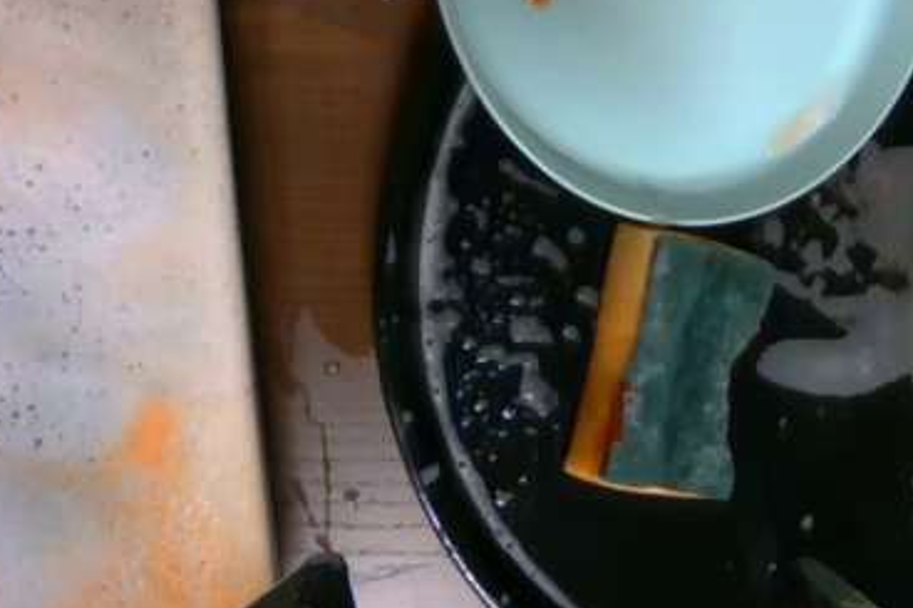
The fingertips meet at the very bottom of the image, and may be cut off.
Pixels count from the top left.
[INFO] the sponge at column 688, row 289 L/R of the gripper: Right
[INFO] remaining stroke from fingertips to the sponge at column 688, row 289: 18.1 cm
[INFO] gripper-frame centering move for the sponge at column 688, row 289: Right by 4.3 cm, then down by 4.2 cm
